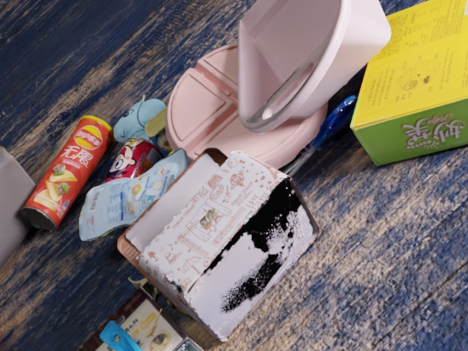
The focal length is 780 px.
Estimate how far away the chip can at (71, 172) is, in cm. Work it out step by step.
Edge pixels: (103, 120), (33, 226)
Physical size across the line of sight ≈ 22.2 cm
Apparent size = √((103 - 33)² + (226 - 120)²) = 127 px
Distance = focal length · physical size / apparent size = 780 · 22.2 / 127 = 136.3 cm
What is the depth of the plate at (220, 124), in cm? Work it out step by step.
Edge pixels: (178, 79), (298, 154)
Physical size across the line of sight ≈ 19.5 cm
Apparent size = √((298 - 178)² + (154 - 79)²) = 142 px
Distance = focal length · physical size / apparent size = 780 · 19.5 / 142 = 107.1 cm
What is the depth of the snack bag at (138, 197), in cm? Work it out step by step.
Edge pixels: (79, 216), (185, 168)
Physical size across the line of sight ≈ 16.2 cm
Apparent size = √((185 - 79)² + (216 - 168)²) = 116 px
Distance = focal length · physical size / apparent size = 780 · 16.2 / 116 = 108.9 cm
